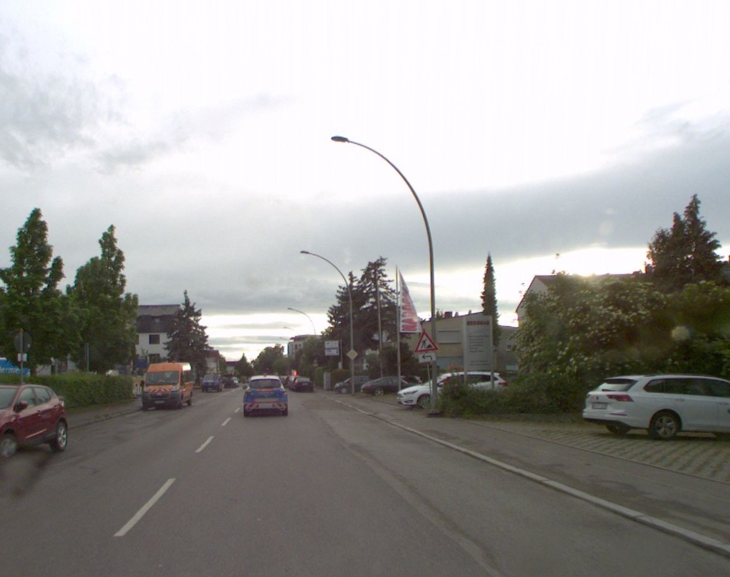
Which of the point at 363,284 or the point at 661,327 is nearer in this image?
the point at 661,327

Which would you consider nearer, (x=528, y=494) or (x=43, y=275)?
(x=528, y=494)

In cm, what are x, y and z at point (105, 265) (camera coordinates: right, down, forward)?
(-1516, -145, 3184)

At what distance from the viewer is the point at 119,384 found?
108 feet

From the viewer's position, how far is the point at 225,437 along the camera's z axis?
1349 cm

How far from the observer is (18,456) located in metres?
9.55

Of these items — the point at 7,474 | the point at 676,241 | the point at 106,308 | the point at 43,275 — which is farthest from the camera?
the point at 676,241

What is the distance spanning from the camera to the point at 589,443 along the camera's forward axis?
1182 centimetres

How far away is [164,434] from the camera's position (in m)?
14.8

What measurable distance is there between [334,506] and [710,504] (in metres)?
4.06

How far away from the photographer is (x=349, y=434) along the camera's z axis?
14.3 m

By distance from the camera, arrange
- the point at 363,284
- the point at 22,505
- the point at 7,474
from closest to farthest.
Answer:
1. the point at 22,505
2. the point at 7,474
3. the point at 363,284

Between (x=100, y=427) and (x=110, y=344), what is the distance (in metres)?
13.9

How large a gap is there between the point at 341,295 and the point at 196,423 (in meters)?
44.0

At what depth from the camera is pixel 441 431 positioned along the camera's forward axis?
14.7 m

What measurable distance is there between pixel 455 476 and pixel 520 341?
19.1 metres

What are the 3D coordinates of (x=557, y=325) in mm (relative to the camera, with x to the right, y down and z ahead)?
(6620, 1421, 21748)

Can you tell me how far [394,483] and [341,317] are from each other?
53476 mm

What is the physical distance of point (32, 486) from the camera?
24.7ft

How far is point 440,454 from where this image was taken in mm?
10768

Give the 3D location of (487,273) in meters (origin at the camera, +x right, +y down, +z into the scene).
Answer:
(10.69, -1.10, 55.37)

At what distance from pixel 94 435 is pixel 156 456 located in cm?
601

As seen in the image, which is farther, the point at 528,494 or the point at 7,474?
the point at 7,474
